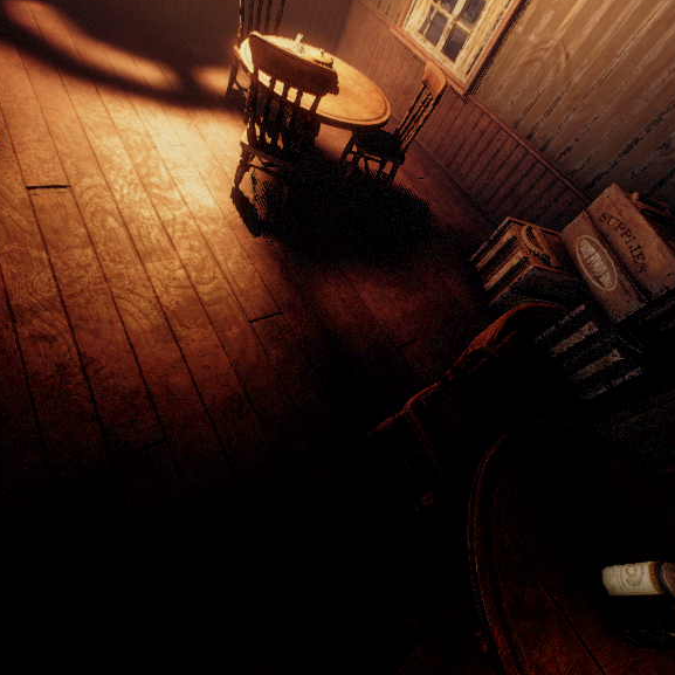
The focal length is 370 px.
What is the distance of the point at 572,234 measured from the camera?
3441 mm

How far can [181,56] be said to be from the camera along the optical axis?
4245 mm

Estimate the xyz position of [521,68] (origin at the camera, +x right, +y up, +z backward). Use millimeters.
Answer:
(2018, 2970, -4098)

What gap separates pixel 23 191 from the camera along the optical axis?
2460 mm

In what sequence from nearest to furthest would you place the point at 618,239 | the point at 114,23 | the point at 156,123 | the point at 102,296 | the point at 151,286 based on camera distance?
the point at 102,296 < the point at 151,286 < the point at 618,239 < the point at 156,123 < the point at 114,23

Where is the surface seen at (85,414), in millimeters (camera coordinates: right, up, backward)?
(-1274, -388, -1875)

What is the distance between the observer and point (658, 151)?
3.44 meters

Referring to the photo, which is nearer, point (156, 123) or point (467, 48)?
point (156, 123)

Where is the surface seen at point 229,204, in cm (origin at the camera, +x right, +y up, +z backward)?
(-92, 114, -314)

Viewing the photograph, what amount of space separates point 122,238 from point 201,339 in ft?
3.18

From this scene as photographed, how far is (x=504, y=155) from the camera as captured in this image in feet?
14.6

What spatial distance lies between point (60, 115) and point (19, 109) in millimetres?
263

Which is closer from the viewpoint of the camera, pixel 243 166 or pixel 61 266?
pixel 61 266

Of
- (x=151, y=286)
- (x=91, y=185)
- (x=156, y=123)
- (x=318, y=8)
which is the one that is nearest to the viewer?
(x=151, y=286)

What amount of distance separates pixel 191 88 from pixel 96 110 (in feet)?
3.81

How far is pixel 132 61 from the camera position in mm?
3817

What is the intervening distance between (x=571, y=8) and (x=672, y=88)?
127 cm

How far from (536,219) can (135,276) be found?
424 centimetres

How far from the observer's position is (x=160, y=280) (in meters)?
2.47

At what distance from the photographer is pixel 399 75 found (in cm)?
525

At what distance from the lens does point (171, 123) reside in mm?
3468

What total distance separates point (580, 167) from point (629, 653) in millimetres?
4144

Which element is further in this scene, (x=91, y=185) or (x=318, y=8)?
(x=318, y=8)
